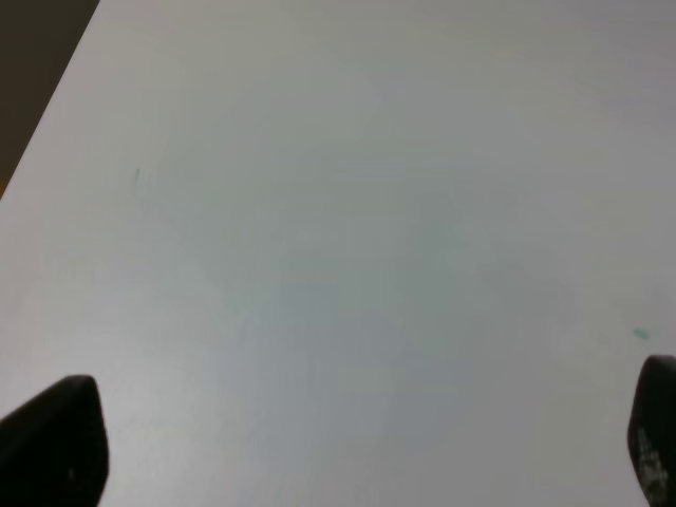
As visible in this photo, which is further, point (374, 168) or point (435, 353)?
point (374, 168)

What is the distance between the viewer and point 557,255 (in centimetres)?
39.6

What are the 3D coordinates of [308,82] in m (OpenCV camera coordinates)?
(-0.020, -0.121, 0.465)

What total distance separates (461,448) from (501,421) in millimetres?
27

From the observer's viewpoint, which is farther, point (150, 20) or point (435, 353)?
point (150, 20)

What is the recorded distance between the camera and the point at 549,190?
16.61 inches

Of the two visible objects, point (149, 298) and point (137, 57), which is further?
point (137, 57)

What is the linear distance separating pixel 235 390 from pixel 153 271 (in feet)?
0.292

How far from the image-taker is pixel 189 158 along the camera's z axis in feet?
1.392

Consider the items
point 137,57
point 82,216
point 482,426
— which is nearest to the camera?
point 482,426

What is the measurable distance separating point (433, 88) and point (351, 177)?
0.103 metres

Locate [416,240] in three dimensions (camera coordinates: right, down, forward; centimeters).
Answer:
(4.9, -0.6, 39.8)

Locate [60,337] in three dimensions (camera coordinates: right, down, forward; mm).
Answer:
(-152, 48, 355)

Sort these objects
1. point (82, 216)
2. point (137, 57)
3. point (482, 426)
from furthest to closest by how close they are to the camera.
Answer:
point (137, 57), point (82, 216), point (482, 426)

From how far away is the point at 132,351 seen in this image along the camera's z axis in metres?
0.353

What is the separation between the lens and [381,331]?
0.365 meters

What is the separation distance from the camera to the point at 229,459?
325 mm

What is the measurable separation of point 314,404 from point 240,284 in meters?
0.084

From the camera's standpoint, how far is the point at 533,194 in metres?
0.420

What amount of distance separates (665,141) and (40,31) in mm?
1163

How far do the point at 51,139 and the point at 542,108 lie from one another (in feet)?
1.107

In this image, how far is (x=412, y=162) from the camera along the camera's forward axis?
1.411ft

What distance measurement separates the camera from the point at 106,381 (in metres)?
0.343
